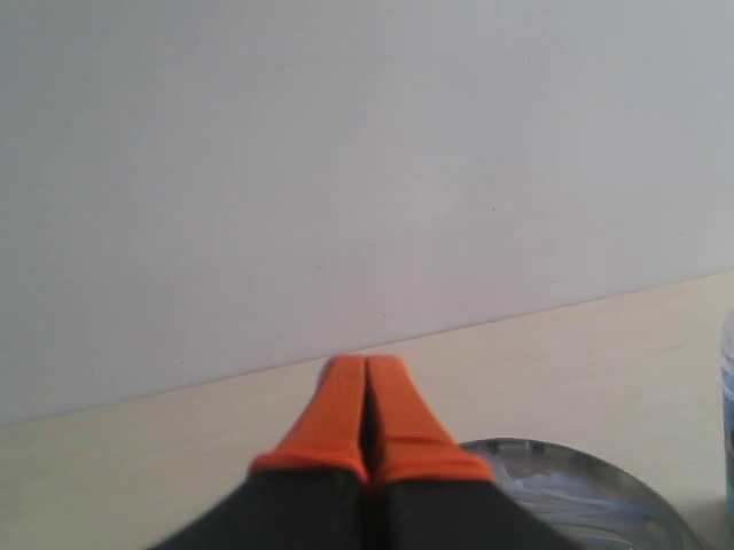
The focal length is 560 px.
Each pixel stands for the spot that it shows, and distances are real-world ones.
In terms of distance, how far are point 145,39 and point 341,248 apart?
296 millimetres

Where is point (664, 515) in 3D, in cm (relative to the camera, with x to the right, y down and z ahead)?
(23.6, 21.0, 45.0)

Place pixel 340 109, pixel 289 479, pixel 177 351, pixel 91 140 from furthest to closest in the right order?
pixel 177 351 > pixel 340 109 > pixel 91 140 > pixel 289 479

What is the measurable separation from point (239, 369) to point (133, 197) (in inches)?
9.58

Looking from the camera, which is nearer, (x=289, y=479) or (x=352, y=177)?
(x=289, y=479)

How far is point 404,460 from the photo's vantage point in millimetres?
78

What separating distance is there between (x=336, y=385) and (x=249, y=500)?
3.5cm

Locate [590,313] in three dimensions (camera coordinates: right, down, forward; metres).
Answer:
(0.304, 0.087, 0.768)

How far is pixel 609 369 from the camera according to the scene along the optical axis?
0.646 metres

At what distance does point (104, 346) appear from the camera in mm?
630

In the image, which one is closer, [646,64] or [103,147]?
[103,147]

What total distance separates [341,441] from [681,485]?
516mm

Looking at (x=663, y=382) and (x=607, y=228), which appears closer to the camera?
(x=663, y=382)

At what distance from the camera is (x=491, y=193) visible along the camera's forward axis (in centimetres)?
69.8

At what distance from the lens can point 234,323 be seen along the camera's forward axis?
0.665 metres

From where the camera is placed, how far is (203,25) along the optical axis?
53.3 cm

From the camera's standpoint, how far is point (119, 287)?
23.97 inches

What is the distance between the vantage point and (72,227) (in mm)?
572

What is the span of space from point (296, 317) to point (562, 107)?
40.8 cm

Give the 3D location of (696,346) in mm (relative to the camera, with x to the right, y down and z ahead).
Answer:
(391, 115, 674)

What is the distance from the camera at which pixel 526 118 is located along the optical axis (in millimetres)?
671

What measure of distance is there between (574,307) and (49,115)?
0.667 meters

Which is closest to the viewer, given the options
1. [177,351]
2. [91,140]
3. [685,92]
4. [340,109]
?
[91,140]
